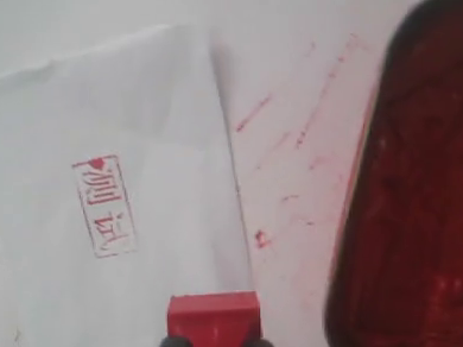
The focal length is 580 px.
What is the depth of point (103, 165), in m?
0.228
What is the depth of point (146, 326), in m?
0.239
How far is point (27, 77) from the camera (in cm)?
22.9
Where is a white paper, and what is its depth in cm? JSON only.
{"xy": [111, 235], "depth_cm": 23.4}
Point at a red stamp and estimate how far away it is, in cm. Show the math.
Position in the image: (102, 194)
Opposite edges: (94, 158), (117, 254)
Apparent span = sqrt((117 - 94)^2 + (254 - 158)^2) = 99 px
Real span: about 3.9 cm
Distance = focal length * real span / apparent span = 580 * 3.9 / 99 = 22.8 cm
